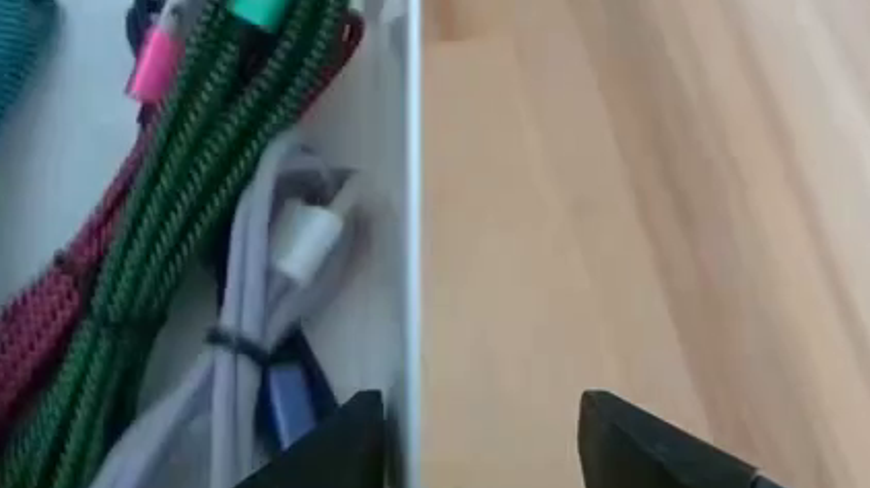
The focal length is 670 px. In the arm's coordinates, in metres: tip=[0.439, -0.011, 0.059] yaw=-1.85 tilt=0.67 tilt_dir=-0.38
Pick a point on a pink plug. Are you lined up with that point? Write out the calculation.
Pink plug: pixel (155, 66)
Where the gripper would land if lowered straight down: (451, 449)
Offset right in the picture: about -0.069 m
Offset up in the picture: about 0.079 m
Picture right, in the arm's axes = (cos(yaw), sin(yaw)) = (cos(-1.85), sin(-1.85)) = (-0.276, -0.961)
Picture up, in the arm's axes = (-sin(yaw), cos(yaw)) = (0.961, -0.276)
Move = offset right * picture right + offset up * picture up = -0.069 * (-0.276, -0.961) + 0.079 * (0.961, -0.276) = (0.095, 0.045) m
Goal = tip + move = (0.439, -0.011) + (0.095, 0.045) = (0.534, 0.034) m
Distance to move = sqrt(0.095^2 + 0.045^2) = 0.105 m
Lined up (within 0.02 m)? 0.105 >= 0.02, so no
